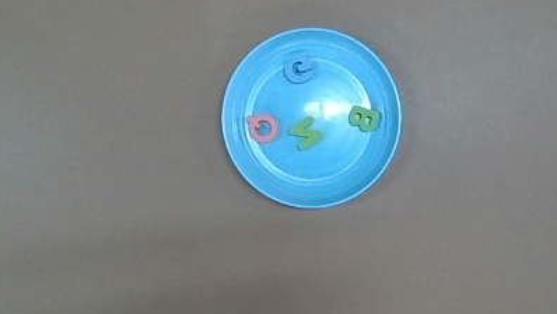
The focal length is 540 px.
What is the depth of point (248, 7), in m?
0.619
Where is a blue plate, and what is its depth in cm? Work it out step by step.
Pixel: (340, 168)
Edge pixels: (221, 118), (402, 118)
Span in pixels = 402 - 221 = 181 px
Physical span ≈ 20.2 cm
Distance from the camera = focal length · physical span / span in pixels = 540 · 20.2 / 181 = 60.3 cm
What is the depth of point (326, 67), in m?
0.615
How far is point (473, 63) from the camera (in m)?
0.622
